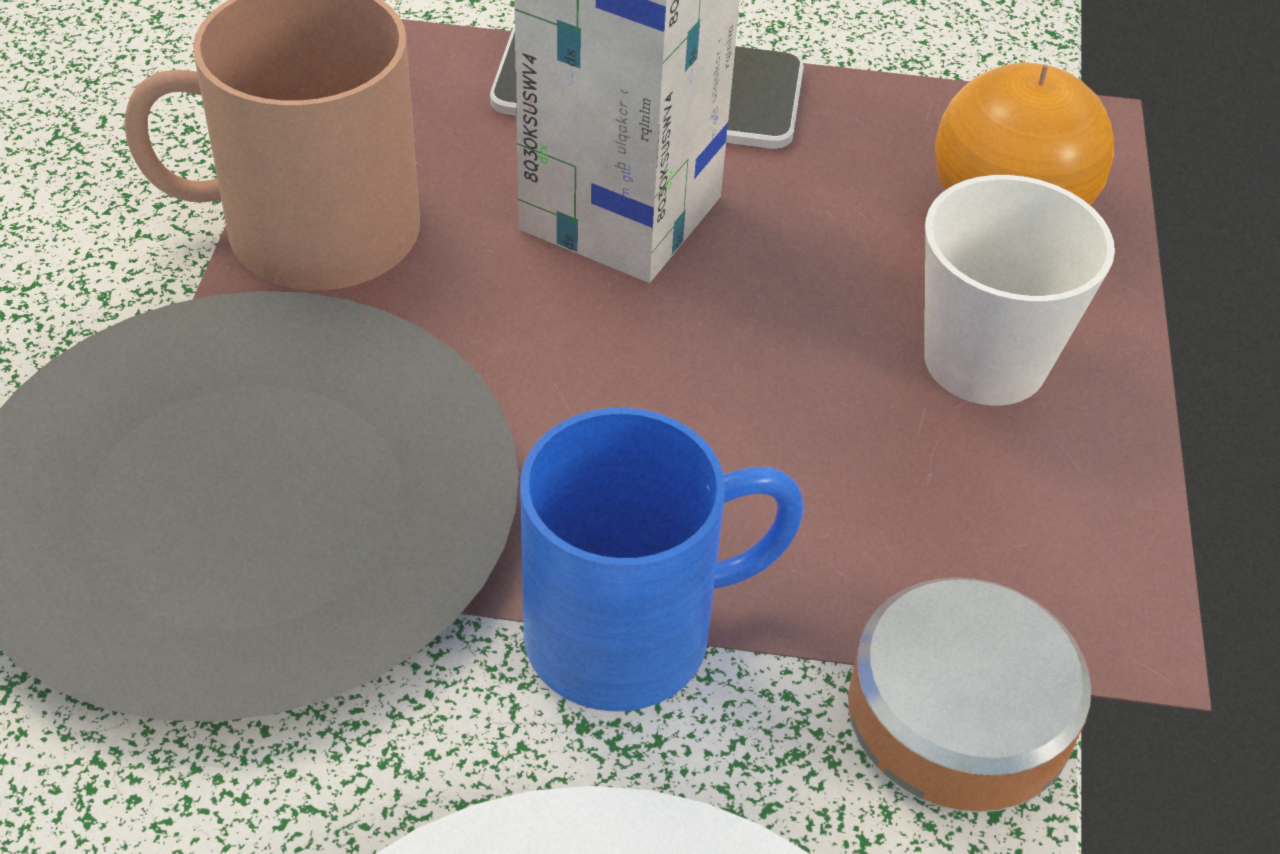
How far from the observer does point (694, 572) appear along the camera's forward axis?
0.586 m

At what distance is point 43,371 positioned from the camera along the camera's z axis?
2.349 feet

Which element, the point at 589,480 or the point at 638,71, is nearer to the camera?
the point at 589,480

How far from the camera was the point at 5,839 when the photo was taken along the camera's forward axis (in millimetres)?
589

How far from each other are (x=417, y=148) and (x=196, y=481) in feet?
0.774

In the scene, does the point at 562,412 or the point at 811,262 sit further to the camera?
the point at 811,262

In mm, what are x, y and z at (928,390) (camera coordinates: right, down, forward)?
(129, -16, 750)

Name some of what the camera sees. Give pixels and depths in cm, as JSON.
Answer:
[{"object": "mug", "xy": [303, 158], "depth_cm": 72.0}]

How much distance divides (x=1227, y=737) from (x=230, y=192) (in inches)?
52.05

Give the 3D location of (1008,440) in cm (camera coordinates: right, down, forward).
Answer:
(16.0, 0.6, 73.2)

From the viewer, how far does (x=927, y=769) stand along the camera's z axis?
593 millimetres

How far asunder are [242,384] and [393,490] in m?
0.091

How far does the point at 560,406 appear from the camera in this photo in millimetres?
735

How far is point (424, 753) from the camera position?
619 mm

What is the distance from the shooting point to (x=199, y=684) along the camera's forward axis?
2.029 ft

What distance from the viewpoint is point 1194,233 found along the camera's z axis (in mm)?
2254

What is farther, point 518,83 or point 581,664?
point 518,83

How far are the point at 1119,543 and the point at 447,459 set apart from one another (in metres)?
0.280
